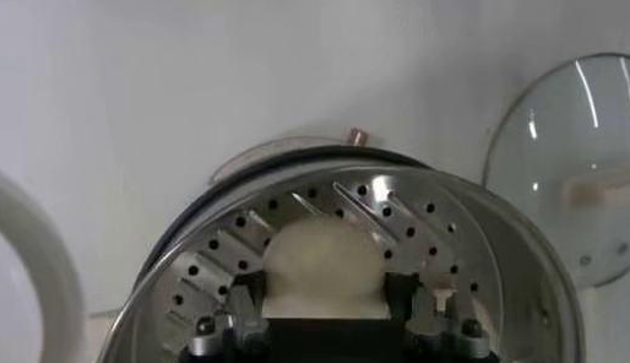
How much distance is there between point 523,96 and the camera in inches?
17.81

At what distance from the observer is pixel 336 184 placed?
284 mm

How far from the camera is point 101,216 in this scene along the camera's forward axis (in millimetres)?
387

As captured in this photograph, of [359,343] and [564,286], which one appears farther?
[564,286]

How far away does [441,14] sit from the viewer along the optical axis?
1.374 feet

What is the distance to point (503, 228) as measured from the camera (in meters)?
0.28

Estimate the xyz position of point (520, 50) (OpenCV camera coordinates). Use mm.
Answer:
(225, -143, 444)

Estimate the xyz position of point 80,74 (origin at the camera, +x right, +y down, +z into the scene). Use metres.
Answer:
(-0.214, -0.098, 0.360)

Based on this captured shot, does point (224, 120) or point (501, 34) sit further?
point (501, 34)

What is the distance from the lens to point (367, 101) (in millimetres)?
420

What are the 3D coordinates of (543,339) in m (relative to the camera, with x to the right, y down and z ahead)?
(0.160, 0.111, 0.282)

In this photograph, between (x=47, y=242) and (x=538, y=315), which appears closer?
(x=538, y=315)

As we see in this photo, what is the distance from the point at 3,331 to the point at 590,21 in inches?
27.48

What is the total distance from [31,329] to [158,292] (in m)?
0.21

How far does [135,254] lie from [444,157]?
34.4 centimetres

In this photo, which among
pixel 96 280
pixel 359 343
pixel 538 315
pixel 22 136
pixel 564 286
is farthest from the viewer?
pixel 96 280

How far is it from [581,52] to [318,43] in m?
0.30

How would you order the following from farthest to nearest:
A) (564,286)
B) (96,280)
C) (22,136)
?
(96,280) > (22,136) > (564,286)

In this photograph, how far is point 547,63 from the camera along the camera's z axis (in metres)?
0.45

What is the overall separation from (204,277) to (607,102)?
0.49 m

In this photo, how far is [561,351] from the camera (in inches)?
10.48

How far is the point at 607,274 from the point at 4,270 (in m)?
0.69

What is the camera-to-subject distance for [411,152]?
440mm
